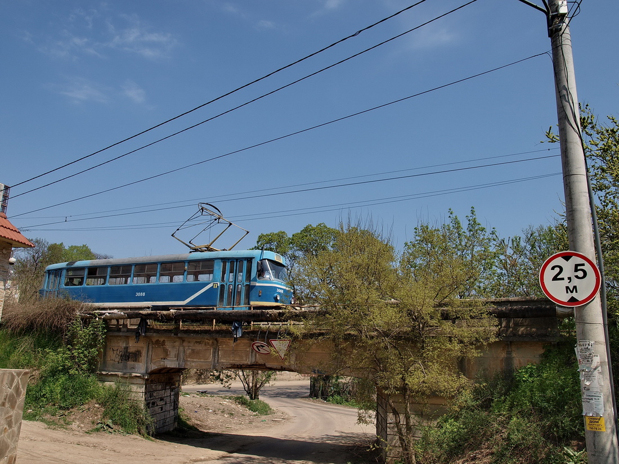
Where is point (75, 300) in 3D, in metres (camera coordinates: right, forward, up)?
(-10.87, 21.12, -3.17)

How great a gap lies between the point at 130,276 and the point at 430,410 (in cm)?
1448

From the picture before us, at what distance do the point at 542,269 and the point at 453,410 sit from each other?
8989 mm

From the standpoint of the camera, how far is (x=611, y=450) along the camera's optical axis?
4.94 metres

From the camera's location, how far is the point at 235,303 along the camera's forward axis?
18.7 meters

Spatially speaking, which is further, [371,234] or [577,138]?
[371,234]

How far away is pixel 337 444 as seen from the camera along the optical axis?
22.0 meters

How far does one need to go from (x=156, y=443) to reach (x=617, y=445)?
17.4m

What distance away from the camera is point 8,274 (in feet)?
46.3

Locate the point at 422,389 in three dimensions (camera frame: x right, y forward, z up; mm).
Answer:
(2854, 11492, -3986)

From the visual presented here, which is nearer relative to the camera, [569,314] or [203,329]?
[569,314]

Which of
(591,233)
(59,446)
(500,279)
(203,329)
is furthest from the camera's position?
(500,279)

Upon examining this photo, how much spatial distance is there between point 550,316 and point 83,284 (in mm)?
20444

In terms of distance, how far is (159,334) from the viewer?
18.8 metres

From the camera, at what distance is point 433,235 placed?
1420 cm

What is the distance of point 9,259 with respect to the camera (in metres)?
14.1

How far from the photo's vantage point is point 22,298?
74.9 ft

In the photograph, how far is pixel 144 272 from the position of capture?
68.4 feet

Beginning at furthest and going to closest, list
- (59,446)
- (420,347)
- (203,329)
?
(203,329) → (59,446) → (420,347)

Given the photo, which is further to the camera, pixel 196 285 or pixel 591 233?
pixel 196 285

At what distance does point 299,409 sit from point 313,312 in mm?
25766

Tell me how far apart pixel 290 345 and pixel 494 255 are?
53.0 feet

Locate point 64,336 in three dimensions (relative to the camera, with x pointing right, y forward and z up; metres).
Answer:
(-10.82, 20.06, -4.60)
